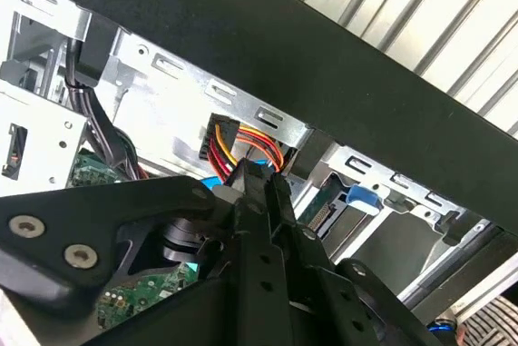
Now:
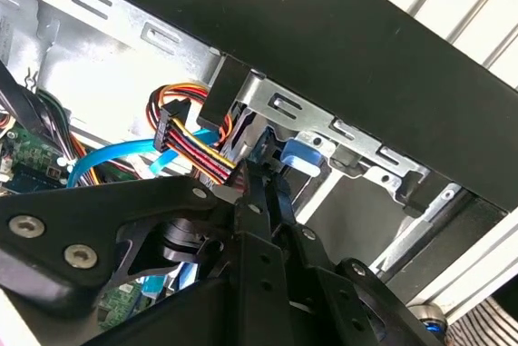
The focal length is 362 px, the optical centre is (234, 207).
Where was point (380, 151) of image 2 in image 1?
[428, 196]
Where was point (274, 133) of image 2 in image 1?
[340, 180]
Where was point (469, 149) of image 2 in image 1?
[499, 195]
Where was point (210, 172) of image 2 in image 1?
hidden
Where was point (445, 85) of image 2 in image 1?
[484, 151]
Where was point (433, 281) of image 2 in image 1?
[464, 294]
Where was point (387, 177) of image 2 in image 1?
[429, 213]
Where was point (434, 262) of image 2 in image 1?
[466, 280]
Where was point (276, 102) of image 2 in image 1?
[351, 162]
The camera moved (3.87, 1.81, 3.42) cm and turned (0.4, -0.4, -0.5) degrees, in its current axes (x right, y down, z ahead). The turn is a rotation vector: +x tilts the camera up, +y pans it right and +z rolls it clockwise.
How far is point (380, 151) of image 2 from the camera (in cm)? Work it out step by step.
Same point in image 1: (428, 196)
Lens distortion: small
Without the rotation = (428, 196) rotated by (-0.4, 0.4, 0.5) degrees = (431, 200)
Shift in x = 431 - 380 = 51 px
Pixels from centre = 431 - 234 = 197 px
Depth = (focal length * move right - pixels from centre * move ahead) / shift = (362 * 3.87 - 197 * 3.42) / 51 = (1400.94 - 673.74) / 51 = 727.2 / 51 = 14.3 cm
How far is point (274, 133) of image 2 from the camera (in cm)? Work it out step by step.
Same point in image 1: (340, 180)
Lens distortion: small
Without the rotation = (340, 180) rotated by (-0.4, 0.4, 0.5) degrees = (343, 183)
Shift in x = 343 - 274 = 69 px
Pixels from centre = 343 - 234 = 109 px
Depth = (focal length * move right - pixels from centre * move ahead) / shift = (362 * 3.87 - 109 * 3.42) / 69 = (1400.94 - 372.78) / 69 = 1028.16 / 69 = 14.9 cm
